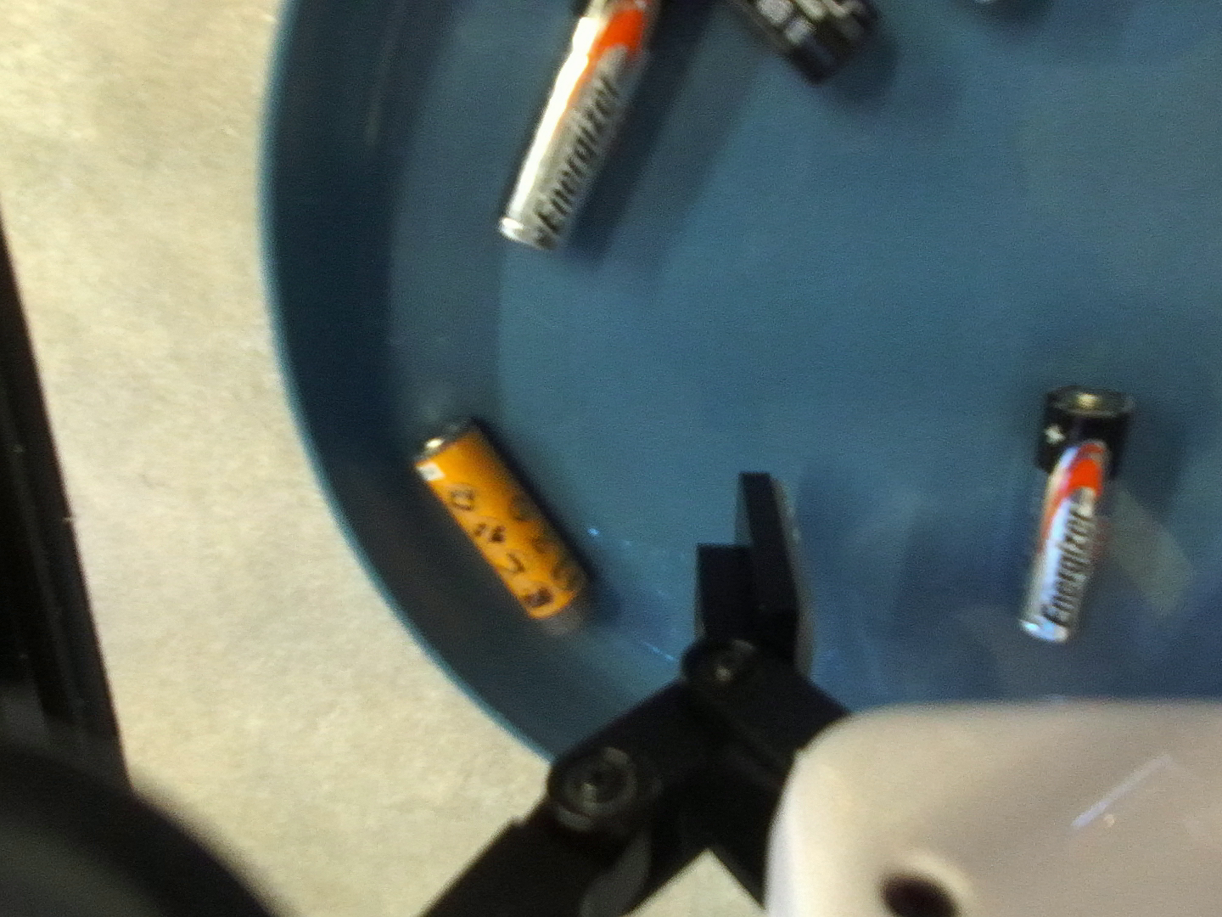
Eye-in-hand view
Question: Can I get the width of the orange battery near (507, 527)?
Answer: 14 mm

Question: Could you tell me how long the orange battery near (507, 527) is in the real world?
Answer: 44 mm

